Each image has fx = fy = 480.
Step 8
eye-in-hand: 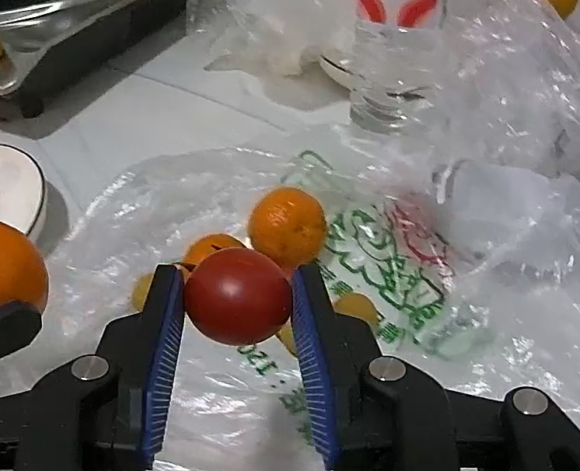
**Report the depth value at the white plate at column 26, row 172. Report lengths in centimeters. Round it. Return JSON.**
{"answer_cm": 30}

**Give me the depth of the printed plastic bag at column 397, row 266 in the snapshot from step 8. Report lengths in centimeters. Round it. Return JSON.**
{"answer_cm": 27}

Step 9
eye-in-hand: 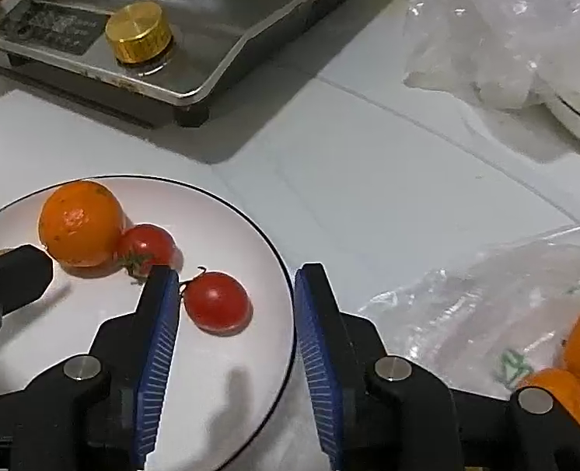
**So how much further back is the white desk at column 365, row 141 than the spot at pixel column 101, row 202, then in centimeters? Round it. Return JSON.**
{"answer_cm": 12}

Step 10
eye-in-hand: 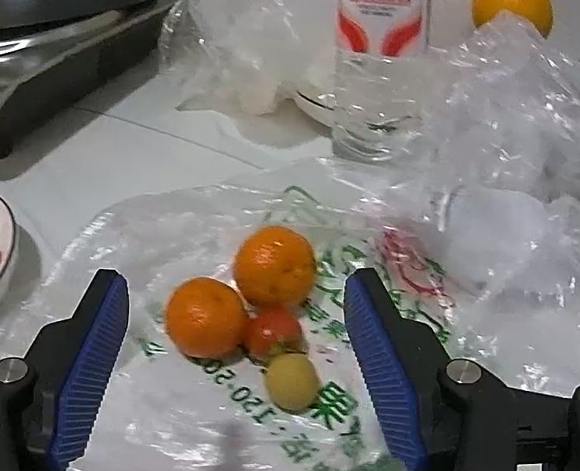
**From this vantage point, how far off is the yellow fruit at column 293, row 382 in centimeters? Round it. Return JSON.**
{"answer_cm": 21}

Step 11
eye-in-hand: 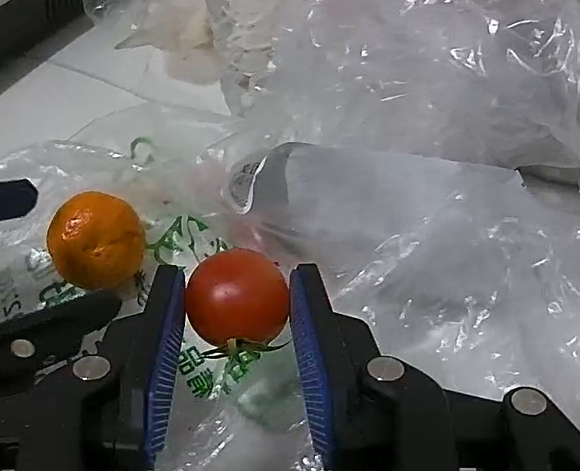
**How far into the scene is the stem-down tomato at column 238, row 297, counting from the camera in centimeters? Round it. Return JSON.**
{"answer_cm": 12}

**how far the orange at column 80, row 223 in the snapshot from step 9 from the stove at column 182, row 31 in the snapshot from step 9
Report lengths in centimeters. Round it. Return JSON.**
{"answer_cm": 15}

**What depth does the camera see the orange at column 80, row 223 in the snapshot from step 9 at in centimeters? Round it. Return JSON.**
{"answer_cm": 21}

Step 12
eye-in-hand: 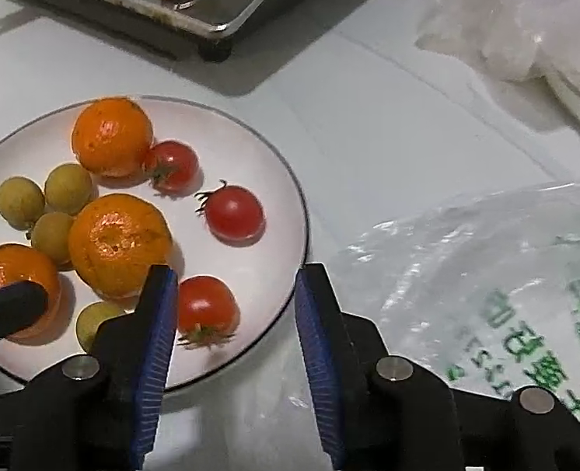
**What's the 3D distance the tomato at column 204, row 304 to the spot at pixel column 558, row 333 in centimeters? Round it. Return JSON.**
{"answer_cm": 19}

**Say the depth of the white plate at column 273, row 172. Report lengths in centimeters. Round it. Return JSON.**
{"answer_cm": 24}

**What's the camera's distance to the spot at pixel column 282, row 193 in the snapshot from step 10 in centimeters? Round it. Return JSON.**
{"answer_cm": 29}

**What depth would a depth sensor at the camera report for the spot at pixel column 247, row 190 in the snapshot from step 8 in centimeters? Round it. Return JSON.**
{"answer_cm": 30}

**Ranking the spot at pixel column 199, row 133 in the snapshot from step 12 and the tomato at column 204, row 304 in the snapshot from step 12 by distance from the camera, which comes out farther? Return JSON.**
{"answer": "spot at pixel column 199, row 133 in the snapshot from step 12"}

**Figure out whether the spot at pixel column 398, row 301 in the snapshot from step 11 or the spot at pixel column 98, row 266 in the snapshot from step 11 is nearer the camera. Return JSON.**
{"answer": "spot at pixel column 398, row 301 in the snapshot from step 11"}

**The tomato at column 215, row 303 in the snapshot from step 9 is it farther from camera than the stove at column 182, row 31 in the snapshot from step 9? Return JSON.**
{"answer": false}

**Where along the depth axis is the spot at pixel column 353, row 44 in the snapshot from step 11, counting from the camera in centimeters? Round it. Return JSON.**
{"answer_cm": 16}

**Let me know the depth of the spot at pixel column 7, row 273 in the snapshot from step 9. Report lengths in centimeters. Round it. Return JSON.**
{"answer_cm": 12}

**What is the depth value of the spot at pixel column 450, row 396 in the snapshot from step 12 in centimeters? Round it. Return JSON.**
{"answer_cm": 8}

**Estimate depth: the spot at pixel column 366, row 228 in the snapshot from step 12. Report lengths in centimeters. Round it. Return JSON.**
{"answer_cm": 26}

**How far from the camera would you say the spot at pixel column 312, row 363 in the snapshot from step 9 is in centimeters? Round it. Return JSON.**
{"answer_cm": 10}

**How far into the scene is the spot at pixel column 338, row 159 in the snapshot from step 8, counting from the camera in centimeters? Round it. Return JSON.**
{"answer_cm": 28}

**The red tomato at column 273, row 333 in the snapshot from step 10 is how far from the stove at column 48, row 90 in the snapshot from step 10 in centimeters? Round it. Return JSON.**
{"answer_cm": 33}

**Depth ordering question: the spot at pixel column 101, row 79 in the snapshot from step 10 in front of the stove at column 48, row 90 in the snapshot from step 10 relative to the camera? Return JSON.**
{"answer": false}

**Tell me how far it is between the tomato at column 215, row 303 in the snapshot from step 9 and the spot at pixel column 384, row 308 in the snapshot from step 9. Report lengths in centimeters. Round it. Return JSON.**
{"answer_cm": 8}

